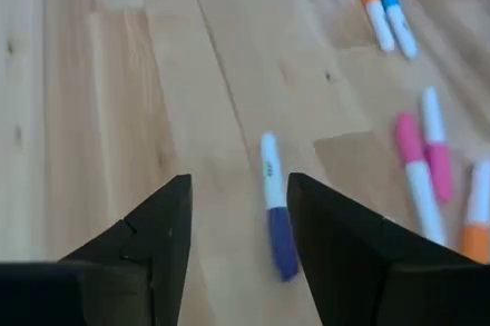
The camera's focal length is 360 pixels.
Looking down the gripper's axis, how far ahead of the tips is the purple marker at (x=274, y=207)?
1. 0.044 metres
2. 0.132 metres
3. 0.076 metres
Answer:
3
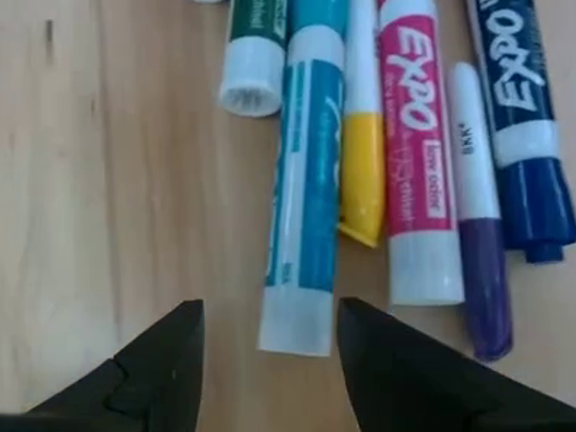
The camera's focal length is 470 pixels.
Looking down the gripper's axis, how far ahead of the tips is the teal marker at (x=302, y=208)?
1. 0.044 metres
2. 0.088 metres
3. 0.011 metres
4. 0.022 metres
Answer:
4
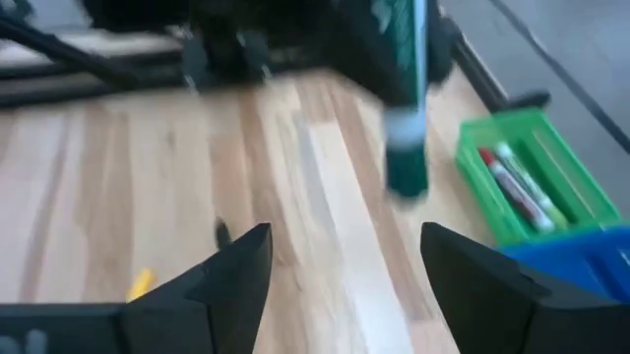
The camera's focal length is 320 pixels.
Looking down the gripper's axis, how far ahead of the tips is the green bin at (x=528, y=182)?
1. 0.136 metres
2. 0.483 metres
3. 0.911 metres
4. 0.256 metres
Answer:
4
